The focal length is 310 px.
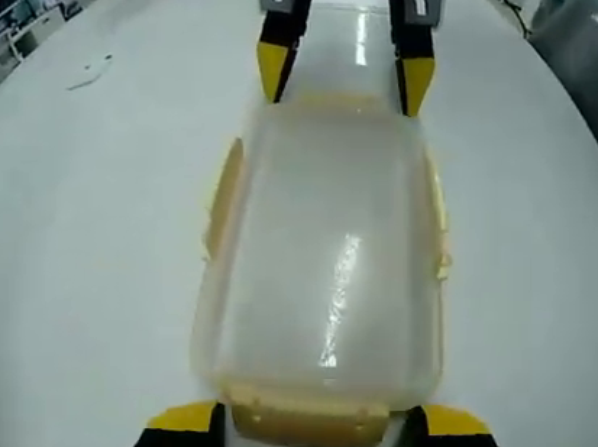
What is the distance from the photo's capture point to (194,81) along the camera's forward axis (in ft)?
0.784

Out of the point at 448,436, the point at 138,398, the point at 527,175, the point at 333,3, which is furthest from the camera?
the point at 333,3

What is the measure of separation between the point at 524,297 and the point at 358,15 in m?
0.346

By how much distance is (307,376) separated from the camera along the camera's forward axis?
0.121m

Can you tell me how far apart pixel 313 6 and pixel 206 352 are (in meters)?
0.398

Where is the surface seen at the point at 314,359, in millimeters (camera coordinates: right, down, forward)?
(6, 59, 125)

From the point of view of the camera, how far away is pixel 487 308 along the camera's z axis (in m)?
0.131

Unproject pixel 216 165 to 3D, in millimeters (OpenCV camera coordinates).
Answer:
(-51, -37, 185)

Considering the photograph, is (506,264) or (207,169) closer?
(506,264)

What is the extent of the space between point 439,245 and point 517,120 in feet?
0.541

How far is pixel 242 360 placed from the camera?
12.6 centimetres

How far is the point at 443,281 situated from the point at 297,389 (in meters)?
0.088

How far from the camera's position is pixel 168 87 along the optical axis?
0.789 feet

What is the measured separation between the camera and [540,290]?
133 millimetres

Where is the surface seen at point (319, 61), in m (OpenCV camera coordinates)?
(0.015, -0.143, 0.242)

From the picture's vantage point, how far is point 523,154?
18.4cm

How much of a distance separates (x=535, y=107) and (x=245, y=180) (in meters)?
0.277

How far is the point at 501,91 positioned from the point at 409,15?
0.153 metres

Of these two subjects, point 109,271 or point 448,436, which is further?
point 109,271

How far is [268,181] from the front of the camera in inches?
6.88

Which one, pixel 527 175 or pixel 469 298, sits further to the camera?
pixel 527 175

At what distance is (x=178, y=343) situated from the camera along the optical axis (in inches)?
5.18

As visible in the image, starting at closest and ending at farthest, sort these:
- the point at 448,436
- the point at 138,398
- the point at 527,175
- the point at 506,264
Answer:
the point at 448,436, the point at 138,398, the point at 506,264, the point at 527,175
